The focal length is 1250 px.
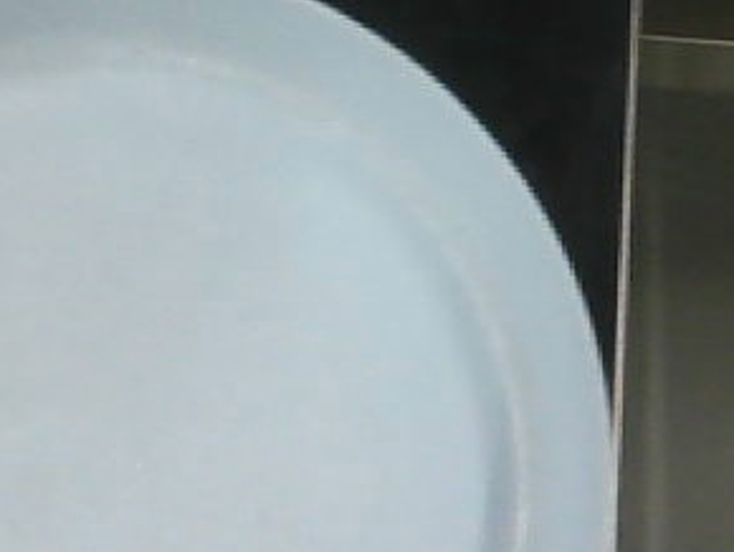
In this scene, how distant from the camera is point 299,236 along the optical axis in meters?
0.236

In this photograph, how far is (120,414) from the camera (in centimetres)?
22.9

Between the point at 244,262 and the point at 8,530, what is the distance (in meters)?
0.061

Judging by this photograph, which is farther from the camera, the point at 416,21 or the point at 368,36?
the point at 416,21

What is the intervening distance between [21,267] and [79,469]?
39 mm

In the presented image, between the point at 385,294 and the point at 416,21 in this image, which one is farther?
the point at 416,21

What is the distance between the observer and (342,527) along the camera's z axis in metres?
0.219

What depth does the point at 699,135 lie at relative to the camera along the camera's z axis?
115.4 centimetres

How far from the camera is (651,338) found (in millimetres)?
1082

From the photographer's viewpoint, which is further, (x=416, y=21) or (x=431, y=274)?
(x=416, y=21)

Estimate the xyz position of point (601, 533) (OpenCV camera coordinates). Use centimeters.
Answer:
(3.8, 4.2, 20.2)

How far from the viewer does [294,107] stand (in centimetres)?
23.6

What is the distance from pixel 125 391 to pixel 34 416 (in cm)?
1.6

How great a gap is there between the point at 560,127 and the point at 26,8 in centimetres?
9.8

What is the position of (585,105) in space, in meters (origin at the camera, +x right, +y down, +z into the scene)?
(0.042, -0.033, 0.243)

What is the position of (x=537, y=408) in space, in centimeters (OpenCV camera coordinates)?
(2.9, 2.3, 21.4)

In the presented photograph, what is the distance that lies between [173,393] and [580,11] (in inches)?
4.26

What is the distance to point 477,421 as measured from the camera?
219 millimetres

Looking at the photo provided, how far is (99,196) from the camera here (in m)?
0.240

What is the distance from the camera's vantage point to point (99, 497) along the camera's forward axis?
224mm

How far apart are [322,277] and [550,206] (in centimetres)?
4.4
